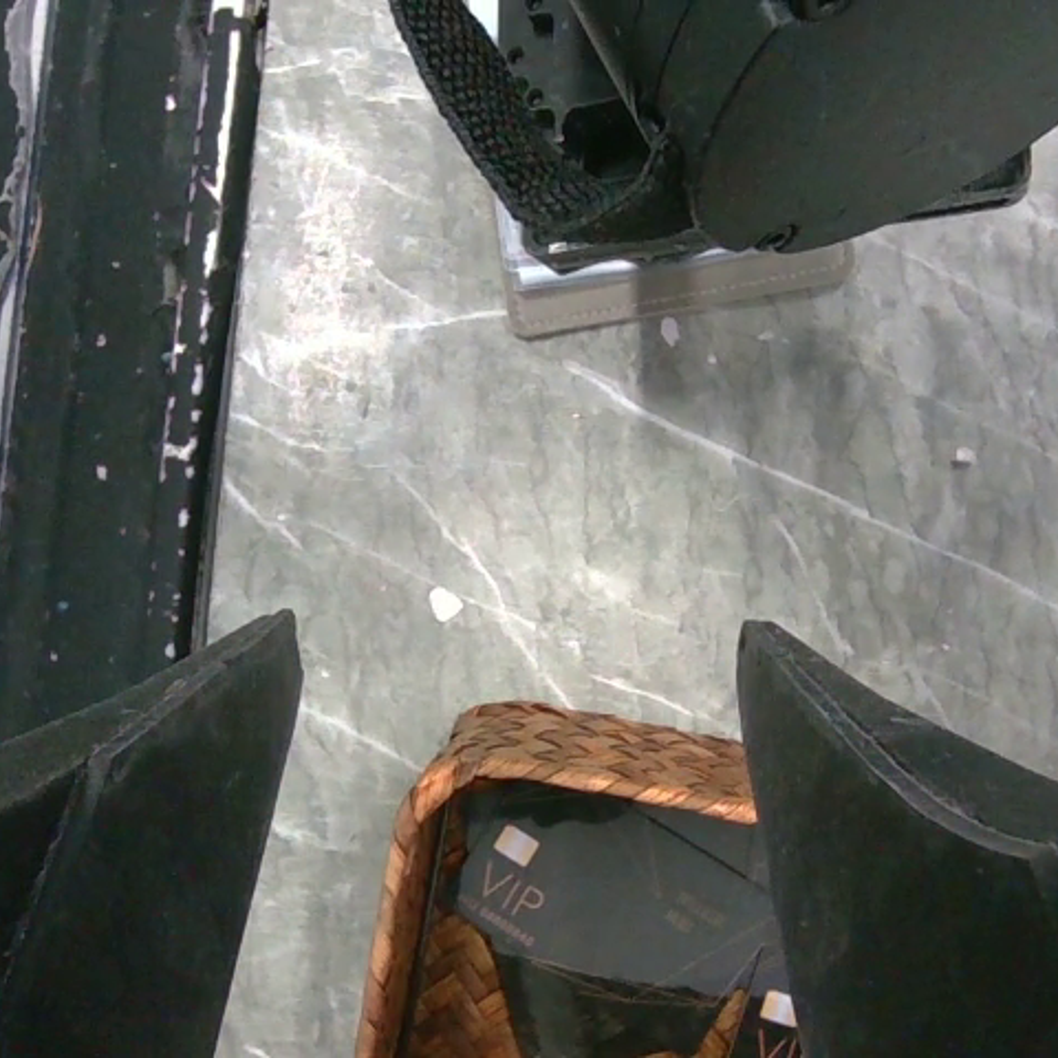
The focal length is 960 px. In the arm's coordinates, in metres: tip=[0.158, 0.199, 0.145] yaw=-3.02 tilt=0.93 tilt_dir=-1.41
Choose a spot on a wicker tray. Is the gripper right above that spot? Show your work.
Wicker tray: pixel (574, 754)
Going straight down, the gripper lands at: (557, 615)
Gap right in the picture ≈ 0.006 m
Gap up in the picture ≈ -0.031 m
Picture right, in the arm's axes = (cos(yaw), sin(yaw)) = (cos(-3.02), sin(-3.02)) = (-0.993, -0.121)
Picture up, in the arm's axes = (-sin(yaw), cos(yaw)) = (0.121, -0.993)
Move = gap right × picture right + gap up × picture up = 0.006 × (-0.993, -0.121) + (-0.031) × (0.121, -0.993) = (-0.010, 0.030) m
Goal = tip + move = (0.158, 0.199) + (-0.010, 0.030) = (0.148, 0.229) m
Distance to move = √((-0.010)² + 0.030²) = 0.032 m
Lined up (within 0.02 m)? 0.032 ≥ 0.02, so no
